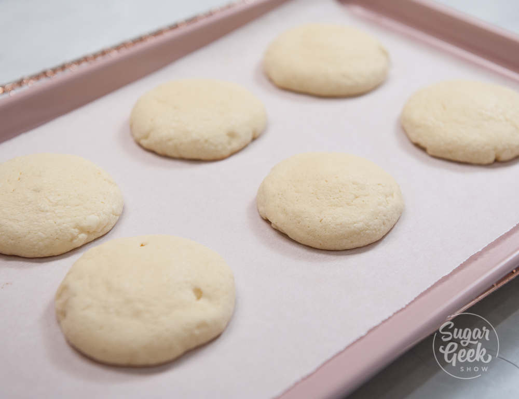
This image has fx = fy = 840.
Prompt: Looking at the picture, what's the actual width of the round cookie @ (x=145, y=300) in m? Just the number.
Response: 0.074

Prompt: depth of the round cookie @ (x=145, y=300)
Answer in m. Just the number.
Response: 0.347

